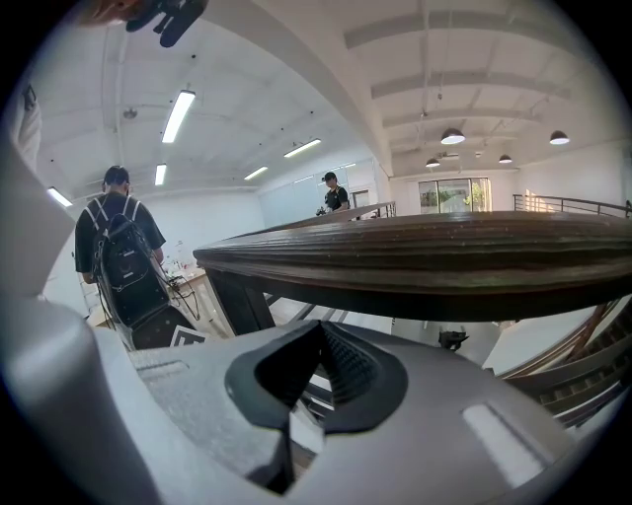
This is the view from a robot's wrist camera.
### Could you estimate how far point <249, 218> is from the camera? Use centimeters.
618.5cm

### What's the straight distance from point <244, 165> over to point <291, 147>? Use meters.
2.139m

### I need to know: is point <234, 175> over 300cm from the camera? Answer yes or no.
yes

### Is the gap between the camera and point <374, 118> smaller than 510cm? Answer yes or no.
yes

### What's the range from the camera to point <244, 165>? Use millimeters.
5147mm

